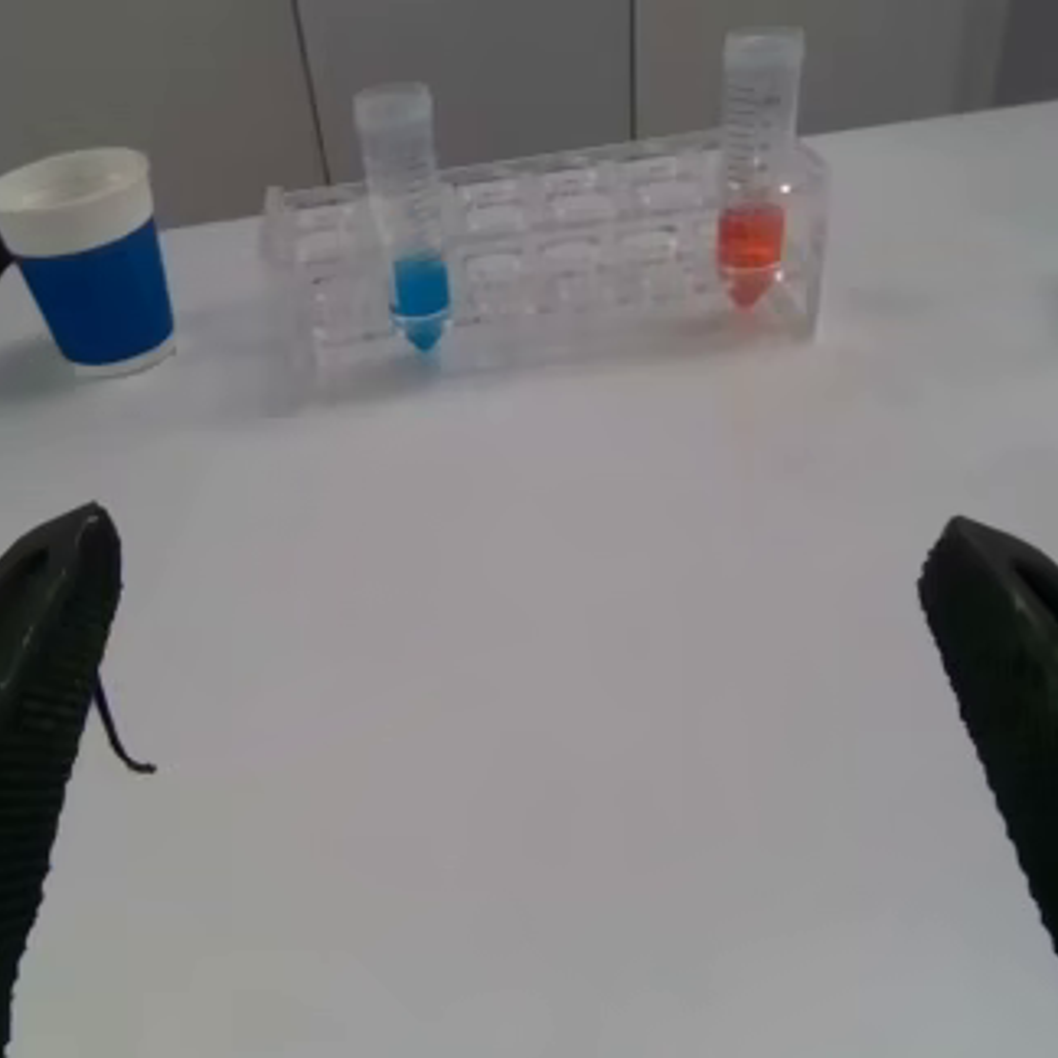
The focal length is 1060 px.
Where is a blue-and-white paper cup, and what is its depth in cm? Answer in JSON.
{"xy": [66, 207], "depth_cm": 46.4}
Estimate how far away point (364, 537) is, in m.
0.403
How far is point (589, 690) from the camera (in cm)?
32.9
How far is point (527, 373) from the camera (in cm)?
47.3
